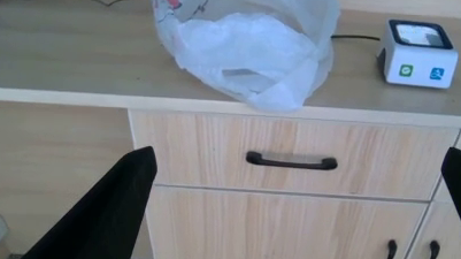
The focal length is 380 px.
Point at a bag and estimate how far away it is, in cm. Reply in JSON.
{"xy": [245, 53], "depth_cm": 44.2}
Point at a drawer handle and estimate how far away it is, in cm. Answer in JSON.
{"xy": [327, 165], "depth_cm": 54.2}
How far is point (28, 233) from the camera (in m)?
1.392
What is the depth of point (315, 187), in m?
0.582
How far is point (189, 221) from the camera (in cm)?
62.8
